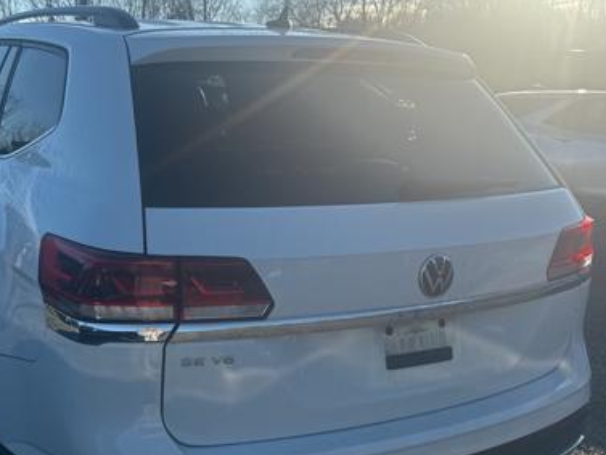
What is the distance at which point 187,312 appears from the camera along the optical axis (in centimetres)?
212

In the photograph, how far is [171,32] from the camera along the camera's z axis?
2707 mm

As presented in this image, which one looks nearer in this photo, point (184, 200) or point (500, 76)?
point (184, 200)

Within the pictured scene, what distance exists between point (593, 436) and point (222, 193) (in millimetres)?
2888

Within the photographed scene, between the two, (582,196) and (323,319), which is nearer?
(323,319)

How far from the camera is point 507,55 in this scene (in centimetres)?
4940

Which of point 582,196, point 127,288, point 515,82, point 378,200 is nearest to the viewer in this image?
point 127,288

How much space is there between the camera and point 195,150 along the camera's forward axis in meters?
2.37

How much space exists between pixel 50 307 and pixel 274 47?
1.08 m

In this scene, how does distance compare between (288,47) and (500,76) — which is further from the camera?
(500,76)

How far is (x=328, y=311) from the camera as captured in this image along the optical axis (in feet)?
7.46

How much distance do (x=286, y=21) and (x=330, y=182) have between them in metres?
1.32

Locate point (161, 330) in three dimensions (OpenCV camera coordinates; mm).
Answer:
(-349, 254, 2100)

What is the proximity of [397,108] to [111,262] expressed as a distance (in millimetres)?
1305

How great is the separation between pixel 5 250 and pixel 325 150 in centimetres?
102

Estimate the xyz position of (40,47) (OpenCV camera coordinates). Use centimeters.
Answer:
(-96, -66, 310)

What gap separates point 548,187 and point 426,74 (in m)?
0.56

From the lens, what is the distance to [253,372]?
2191 mm

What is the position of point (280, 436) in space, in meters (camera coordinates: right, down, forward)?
(-0.06, 0.55, 2.26)

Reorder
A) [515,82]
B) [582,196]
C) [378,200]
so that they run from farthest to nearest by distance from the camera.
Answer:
[515,82], [582,196], [378,200]

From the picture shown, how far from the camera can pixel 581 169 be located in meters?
9.18

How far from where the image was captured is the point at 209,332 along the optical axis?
6.98ft

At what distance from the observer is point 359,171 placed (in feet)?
8.43
